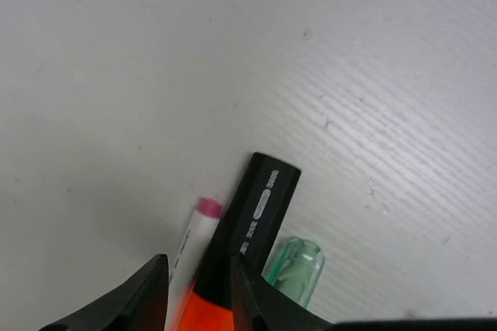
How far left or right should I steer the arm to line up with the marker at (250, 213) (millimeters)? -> For the marker at (250, 213): 23 millimeters to the right.
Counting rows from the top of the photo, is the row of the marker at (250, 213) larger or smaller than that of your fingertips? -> The row number is smaller for the marker at (250, 213).
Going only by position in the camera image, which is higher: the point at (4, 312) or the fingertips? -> In the camera image, the fingertips appear higher than the point at (4, 312).
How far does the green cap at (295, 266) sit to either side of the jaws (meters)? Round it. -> From here, 0.04 meters to the right.
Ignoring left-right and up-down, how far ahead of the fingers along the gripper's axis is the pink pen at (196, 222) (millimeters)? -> It's 26 millimeters.
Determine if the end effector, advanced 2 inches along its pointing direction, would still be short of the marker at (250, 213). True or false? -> False
